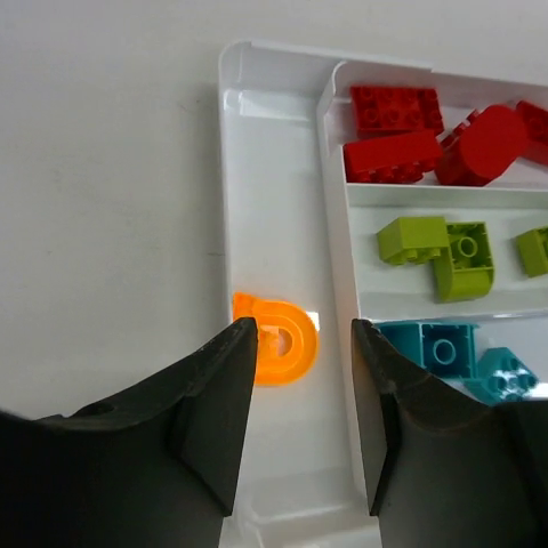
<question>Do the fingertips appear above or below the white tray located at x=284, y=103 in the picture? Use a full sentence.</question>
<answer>The fingertips appear below the white tray located at x=284, y=103 in the picture.</answer>
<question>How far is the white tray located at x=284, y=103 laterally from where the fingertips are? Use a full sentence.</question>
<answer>Measured sideways from the fingers, the position of the white tray located at x=284, y=103 is 21 mm left.</answer>
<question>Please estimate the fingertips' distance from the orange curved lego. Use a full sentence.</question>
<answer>The gap from the gripper tips to the orange curved lego is around 107 mm.</answer>
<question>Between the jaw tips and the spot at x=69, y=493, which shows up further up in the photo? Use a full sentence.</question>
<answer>In the photo, the jaw tips appear further up.</answer>
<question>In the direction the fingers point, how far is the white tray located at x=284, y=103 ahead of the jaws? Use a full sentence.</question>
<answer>Depth-wise, along the approach, the white tray located at x=284, y=103 lies in front of the fingers by 194 mm.</answer>
